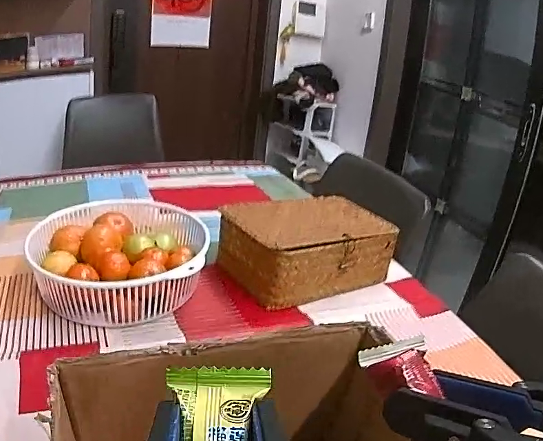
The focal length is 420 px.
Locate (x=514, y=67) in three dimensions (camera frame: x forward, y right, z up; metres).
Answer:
(1.318, 0.905, 0.609)

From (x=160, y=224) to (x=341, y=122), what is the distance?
5.771ft

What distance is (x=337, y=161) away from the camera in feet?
3.504

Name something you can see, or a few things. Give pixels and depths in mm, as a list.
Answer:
- white fruit basket [117,258]: 488 mm
- woven lidded box [305,247]: 555 mm
- open cardboard box [122,381]: 240 mm
- green snack packet [219,424]: 104 mm

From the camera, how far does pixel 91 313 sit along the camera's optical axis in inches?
18.33

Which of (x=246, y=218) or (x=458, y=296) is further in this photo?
(x=458, y=296)

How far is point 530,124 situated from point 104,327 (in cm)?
146.3

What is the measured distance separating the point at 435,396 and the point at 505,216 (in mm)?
1521

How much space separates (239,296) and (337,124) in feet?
6.048

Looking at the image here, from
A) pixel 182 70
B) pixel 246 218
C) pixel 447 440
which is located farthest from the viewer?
pixel 182 70

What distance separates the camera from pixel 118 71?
7.000ft

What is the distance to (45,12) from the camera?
1.673m

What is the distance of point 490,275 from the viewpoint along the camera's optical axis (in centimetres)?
149.3

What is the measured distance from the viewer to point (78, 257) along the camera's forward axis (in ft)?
1.819

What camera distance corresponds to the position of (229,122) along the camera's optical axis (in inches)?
99.81

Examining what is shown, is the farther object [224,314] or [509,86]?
[509,86]

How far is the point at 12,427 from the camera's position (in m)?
0.314

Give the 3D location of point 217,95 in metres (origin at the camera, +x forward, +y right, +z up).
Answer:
(2.435, -0.301, 0.749)
